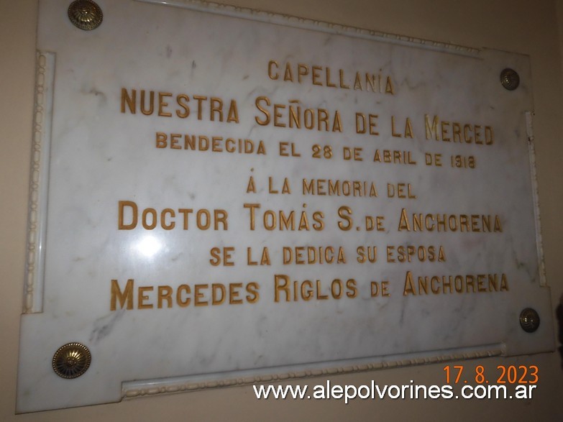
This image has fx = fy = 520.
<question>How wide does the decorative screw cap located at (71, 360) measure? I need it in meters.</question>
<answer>Roughly 0.050m</answer>
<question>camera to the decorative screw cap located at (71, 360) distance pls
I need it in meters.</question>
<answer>Roughly 0.640m</answer>
